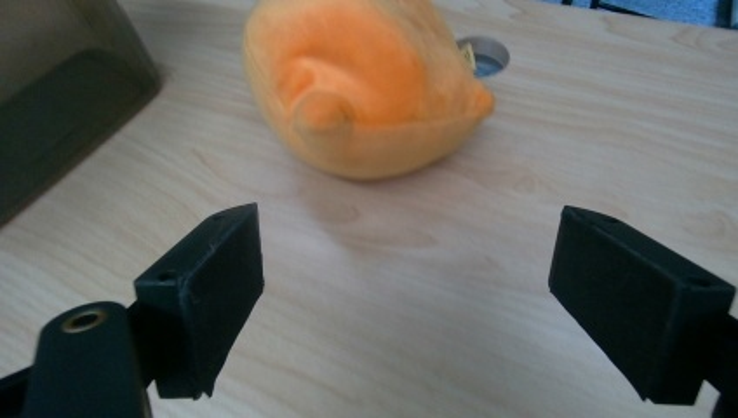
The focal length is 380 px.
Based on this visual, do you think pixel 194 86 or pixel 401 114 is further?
pixel 194 86

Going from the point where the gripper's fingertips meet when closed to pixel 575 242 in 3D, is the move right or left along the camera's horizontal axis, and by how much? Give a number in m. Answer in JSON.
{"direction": "right", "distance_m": 0.040}

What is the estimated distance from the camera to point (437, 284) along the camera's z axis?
0.209 m

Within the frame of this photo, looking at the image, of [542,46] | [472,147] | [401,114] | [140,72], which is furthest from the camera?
[140,72]

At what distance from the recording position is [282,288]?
0.218 m

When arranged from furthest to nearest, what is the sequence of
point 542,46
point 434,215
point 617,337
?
point 542,46
point 434,215
point 617,337

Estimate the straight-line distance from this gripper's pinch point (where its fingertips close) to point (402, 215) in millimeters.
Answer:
122

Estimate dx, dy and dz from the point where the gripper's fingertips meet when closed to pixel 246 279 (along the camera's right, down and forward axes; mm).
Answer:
(-38, 10, -22)

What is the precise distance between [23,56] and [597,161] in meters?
0.492

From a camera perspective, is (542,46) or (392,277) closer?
(392,277)

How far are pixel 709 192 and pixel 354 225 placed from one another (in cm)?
21.0

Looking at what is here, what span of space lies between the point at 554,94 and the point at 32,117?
42.0 centimetres

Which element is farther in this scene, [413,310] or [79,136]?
[79,136]

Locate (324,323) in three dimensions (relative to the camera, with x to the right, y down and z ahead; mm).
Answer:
(-24, 62, 205)

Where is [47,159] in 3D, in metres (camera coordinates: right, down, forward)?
(-0.247, -0.038, 0.289)

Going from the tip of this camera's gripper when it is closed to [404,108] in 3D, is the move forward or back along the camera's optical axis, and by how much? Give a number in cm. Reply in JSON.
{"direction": "forward", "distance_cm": 6.7}

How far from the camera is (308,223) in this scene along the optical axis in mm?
238

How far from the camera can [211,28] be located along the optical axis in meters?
0.355

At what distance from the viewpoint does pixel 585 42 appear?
0.295m

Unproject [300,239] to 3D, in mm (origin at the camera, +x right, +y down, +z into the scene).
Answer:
(-42, 19, 233)

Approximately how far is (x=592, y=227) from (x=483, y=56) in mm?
253

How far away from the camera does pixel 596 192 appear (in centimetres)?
22.8

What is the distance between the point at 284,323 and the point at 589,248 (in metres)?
0.165

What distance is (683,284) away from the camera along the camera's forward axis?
0.209 feet

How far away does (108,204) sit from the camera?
261 millimetres

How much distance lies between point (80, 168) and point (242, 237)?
271 millimetres

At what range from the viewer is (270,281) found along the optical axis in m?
0.221
